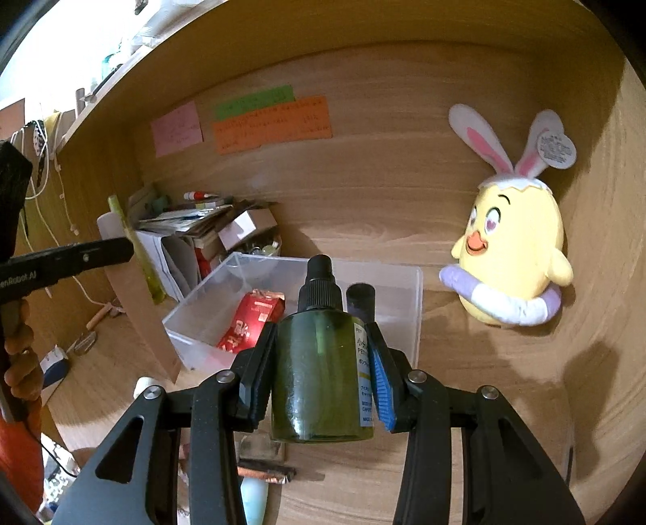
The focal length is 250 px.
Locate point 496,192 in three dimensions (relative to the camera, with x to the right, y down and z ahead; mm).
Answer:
(193, -82, 211)

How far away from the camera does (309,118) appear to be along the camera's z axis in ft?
1.047

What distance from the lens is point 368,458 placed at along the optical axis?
0.166 meters

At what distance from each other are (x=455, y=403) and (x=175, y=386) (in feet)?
1.006

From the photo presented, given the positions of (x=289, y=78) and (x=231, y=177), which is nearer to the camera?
(x=289, y=78)

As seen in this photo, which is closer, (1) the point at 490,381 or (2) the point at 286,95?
(1) the point at 490,381

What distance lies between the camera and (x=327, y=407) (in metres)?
0.073

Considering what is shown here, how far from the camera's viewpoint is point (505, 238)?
0.645 feet

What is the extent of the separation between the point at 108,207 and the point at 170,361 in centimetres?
44.6

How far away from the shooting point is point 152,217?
430 mm

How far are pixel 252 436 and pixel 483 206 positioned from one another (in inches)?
13.24

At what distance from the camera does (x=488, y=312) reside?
0.199 m

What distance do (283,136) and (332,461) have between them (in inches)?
16.33

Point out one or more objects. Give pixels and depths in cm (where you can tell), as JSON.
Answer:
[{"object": "dark green spray bottle", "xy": [319, 364], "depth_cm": 8.3}, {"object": "red packet", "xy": [250, 319], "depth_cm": 30.8}, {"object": "dark purple tube", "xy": [360, 301], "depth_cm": 21.0}, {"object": "clear plastic bin", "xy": [407, 283]}]

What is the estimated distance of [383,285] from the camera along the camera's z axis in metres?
0.291

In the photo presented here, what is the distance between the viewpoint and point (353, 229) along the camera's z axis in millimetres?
397

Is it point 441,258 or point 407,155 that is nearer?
point 407,155

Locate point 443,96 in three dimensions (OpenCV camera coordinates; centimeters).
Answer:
(16.7, -22.7, 24.2)
